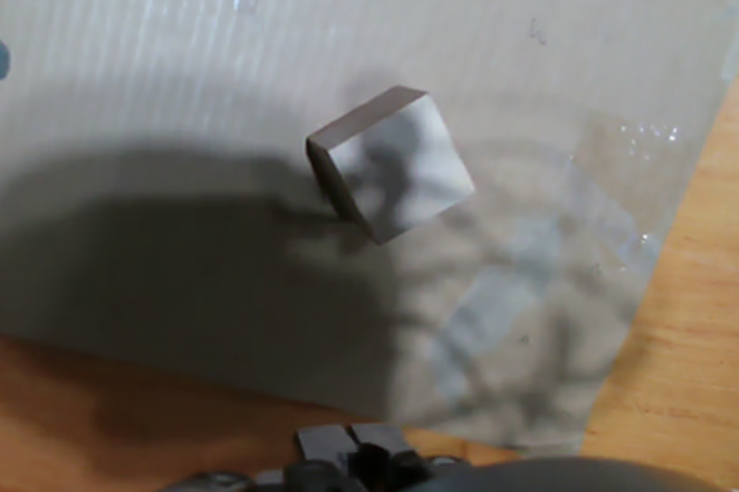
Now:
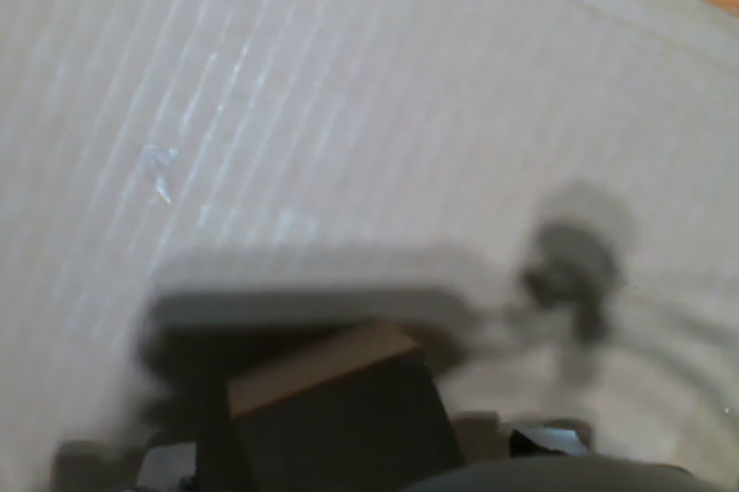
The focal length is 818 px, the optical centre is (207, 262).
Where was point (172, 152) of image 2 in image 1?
out of view
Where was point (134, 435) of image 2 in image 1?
[253, 182]
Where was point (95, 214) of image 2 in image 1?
[212, 46]
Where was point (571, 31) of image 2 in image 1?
out of view
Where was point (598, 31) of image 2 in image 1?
out of view
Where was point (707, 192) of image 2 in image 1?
out of view
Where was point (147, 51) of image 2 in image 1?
out of view
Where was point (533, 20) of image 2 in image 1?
out of view
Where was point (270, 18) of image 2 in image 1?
out of view
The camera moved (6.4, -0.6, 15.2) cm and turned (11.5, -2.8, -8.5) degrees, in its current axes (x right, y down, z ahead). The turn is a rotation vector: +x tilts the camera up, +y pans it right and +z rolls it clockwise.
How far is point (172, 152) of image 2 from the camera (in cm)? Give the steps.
In image 1: out of view, so can't triangulate
Depth by eye ≈ 24.3 cm
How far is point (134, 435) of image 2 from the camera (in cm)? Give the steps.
In image 1: (253, 182)
Lens distortion: small
Without the rotation = (253, 182) rotated by (-11.5, 2.8, 8.5) degrees = (292, 357)
Parallax in x = 292 − 134 = 158 px
Pixels from centre = 292 − 207 = 85 px
Depth = (focal length × move right − pixels from centre × move ahead) ÷ parallax = (818 × 6.4 − 85 × 15.2) ÷ 158 = (5235.2 − 1292) ÷ 158 = 3943.2 ÷ 158 = 25.0 cm
